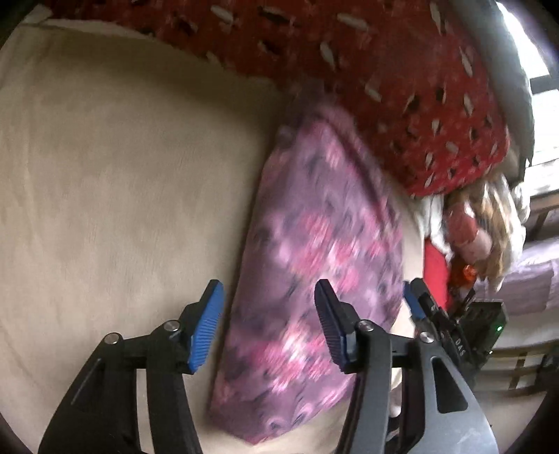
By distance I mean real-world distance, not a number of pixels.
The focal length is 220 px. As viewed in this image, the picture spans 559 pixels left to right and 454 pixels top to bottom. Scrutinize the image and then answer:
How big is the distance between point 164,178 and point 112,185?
44 millimetres

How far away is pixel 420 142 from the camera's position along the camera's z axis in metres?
0.272

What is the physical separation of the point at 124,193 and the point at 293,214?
0.130 meters

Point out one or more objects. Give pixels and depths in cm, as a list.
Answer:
- big red patterned cushion (384, 70): 18.2 cm

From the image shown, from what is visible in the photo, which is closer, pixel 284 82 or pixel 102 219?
pixel 102 219

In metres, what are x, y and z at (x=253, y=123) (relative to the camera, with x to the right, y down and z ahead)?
(-0.020, -0.111, 0.204)

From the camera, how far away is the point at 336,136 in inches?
7.57

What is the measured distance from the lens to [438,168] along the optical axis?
0.310m

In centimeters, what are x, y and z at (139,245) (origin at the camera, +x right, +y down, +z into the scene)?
(-9.9, 1.1, 13.8)

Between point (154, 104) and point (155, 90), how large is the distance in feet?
0.066

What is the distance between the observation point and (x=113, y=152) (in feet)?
0.424

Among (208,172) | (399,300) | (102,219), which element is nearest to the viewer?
(102,219)

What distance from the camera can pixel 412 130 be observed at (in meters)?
0.255

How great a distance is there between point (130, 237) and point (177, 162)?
71mm

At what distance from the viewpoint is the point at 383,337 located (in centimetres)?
6.6

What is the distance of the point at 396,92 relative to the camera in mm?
205

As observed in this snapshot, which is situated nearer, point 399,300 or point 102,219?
point 102,219

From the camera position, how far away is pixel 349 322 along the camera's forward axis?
0.080m
